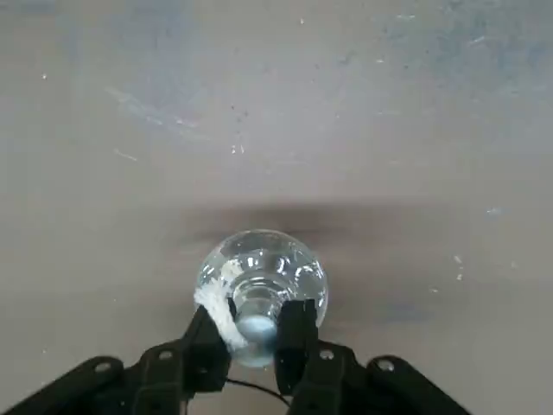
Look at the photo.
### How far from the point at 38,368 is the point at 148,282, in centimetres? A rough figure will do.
11 centimetres.

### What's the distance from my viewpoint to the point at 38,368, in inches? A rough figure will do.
10 inches.

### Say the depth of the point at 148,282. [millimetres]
240 millimetres.

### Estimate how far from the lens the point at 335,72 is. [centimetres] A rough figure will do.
22 centimetres.

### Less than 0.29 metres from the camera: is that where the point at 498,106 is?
Yep.

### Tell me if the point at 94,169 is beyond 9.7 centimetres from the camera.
Yep.

